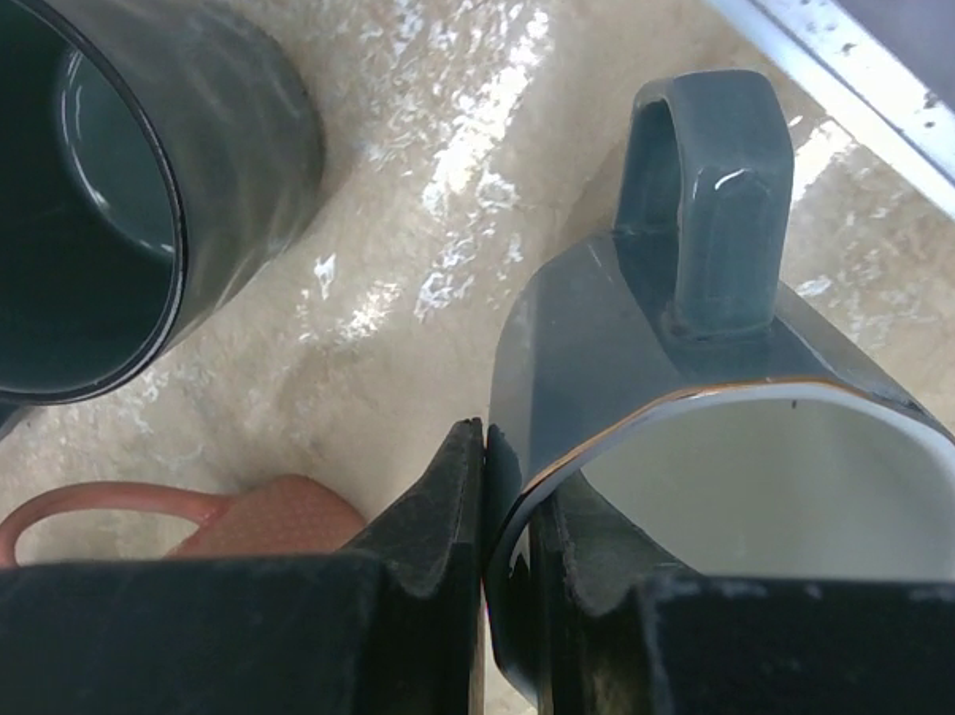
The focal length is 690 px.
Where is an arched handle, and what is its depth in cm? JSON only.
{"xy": [708, 179], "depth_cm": 8.9}
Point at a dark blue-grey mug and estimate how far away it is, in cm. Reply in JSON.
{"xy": [684, 386], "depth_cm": 9.4}
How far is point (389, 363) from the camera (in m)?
0.239
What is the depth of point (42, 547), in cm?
29.4
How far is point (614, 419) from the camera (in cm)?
9.5
